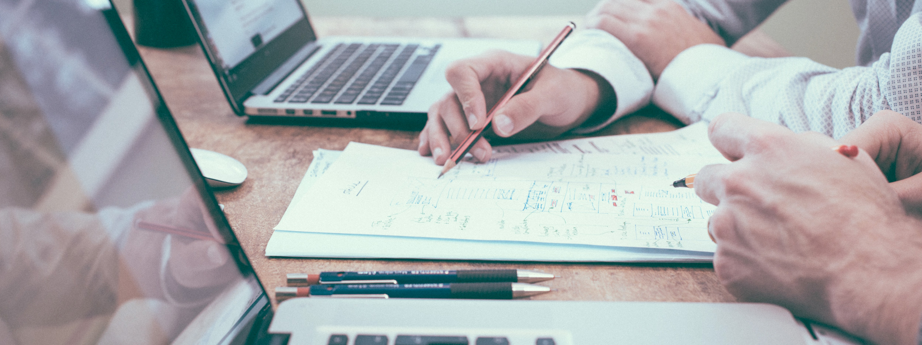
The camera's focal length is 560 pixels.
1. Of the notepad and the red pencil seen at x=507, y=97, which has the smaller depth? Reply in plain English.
The notepad is the nearer one.
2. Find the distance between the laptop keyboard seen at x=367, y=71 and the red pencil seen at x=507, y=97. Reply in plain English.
Looks like 186 mm.
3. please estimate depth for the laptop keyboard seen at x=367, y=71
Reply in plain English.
It's about 546 mm away.
